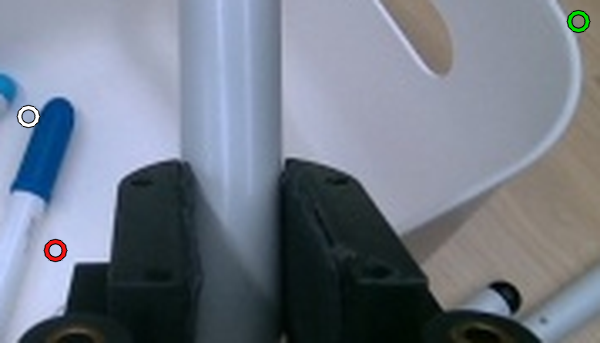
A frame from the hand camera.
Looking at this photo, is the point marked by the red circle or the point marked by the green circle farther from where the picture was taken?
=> The point marked by the green circle sits farther back.
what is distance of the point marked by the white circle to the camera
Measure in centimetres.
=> I'd say 31.2 cm.
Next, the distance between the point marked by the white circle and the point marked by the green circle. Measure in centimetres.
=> Best guess: 26.2 cm.
